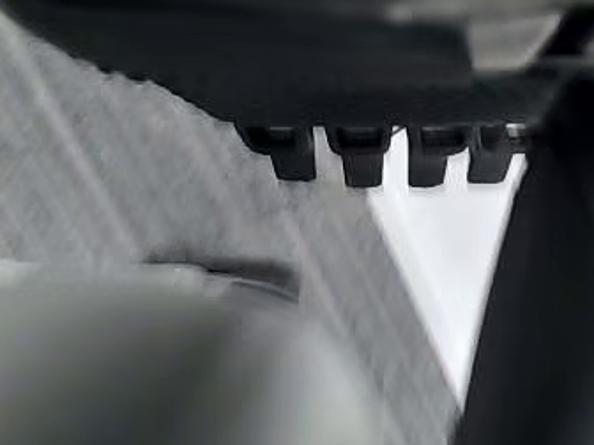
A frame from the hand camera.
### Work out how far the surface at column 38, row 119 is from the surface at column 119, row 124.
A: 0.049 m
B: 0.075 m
B: 0.075 m

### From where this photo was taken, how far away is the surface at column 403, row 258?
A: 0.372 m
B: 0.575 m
B: 0.575 m

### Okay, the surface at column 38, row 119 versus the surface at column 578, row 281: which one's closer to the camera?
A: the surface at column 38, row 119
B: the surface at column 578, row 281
B: the surface at column 578, row 281

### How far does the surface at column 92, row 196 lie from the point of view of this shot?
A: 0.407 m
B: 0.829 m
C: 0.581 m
C: 0.581 m

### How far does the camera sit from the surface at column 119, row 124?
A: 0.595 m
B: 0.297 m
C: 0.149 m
A: 0.595 m

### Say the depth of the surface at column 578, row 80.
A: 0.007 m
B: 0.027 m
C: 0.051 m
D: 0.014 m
C: 0.051 m

